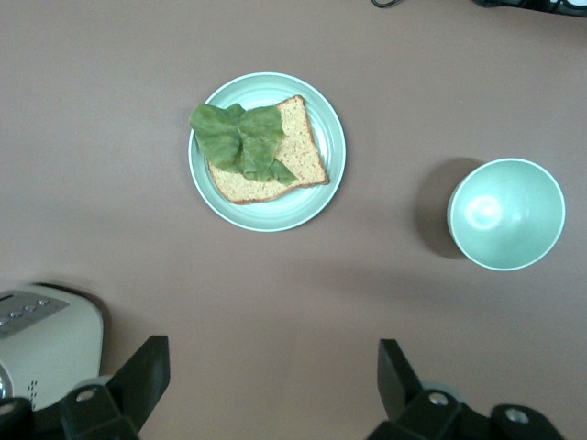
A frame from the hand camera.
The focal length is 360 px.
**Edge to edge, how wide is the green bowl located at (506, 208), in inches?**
5in

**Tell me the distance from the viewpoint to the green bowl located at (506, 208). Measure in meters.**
0.46m

